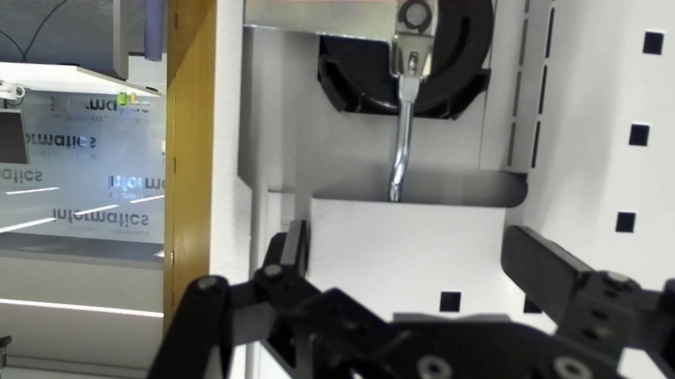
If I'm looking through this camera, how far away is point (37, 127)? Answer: 2.73 m
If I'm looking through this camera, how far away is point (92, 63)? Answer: 2.57 m
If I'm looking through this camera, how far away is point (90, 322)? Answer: 2.77 m
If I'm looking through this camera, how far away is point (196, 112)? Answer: 2.52 m
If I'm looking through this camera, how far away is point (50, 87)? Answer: 2.39 m
